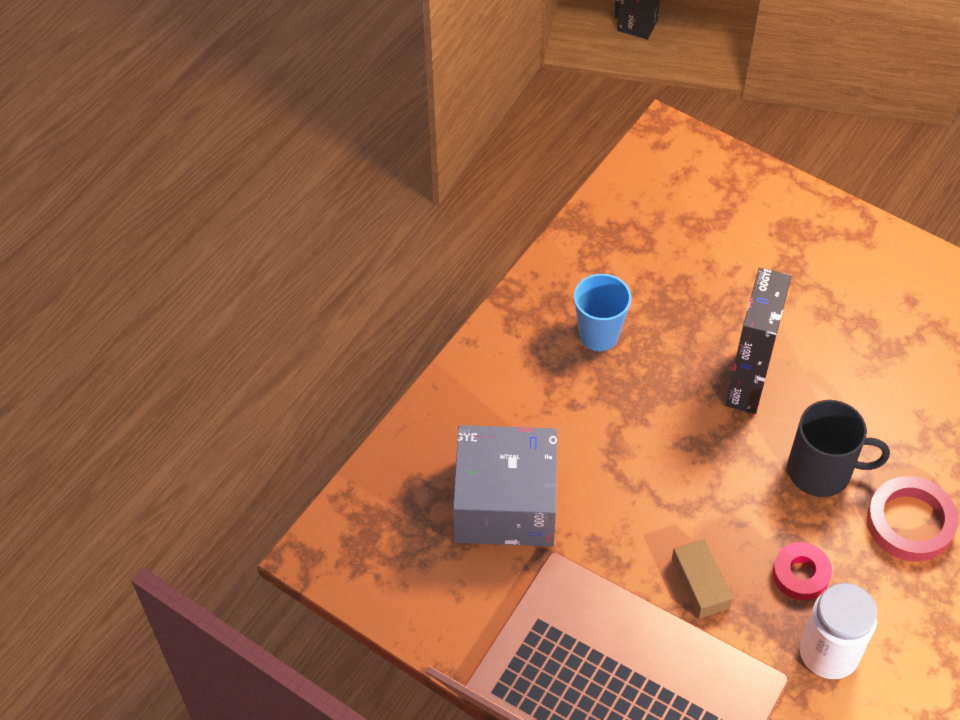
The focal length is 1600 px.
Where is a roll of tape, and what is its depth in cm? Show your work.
Location: (924, 494)
Edges: (872, 498), (951, 538)
Apparent size = √((951 − 872)² + (538 − 498)²) = 89 px
Actual size ≈ 10.7 cm
Depth = focal length × actual size ÷ apparent size = 1600 × 10.7 ÷ 89 = 192.4 cm
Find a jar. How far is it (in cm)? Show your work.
Location: (838, 630)
Edges: (809, 619), (868, 642)
Apparent size = √((868 − 809)² + (642 − 619)²) = 63 px
Actual size ≈ 7.0 cm
Depth = focal length × actual size ÷ apparent size = 1600 × 7.0 ÷ 63 = 177.8 cm
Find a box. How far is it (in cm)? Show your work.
Location: (702, 578)
Edges: (686, 544), (717, 612)
Apparent size = √((717 − 686)² + (612 − 544)²) = 75 px
Actual size ≈ 9.2 cm
Depth = focal length × actual size ÷ apparent size = 1600 × 9.2 ÷ 75 = 196.3 cm
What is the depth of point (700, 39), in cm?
349.8
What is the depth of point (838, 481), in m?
2.015
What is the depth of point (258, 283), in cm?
316.0
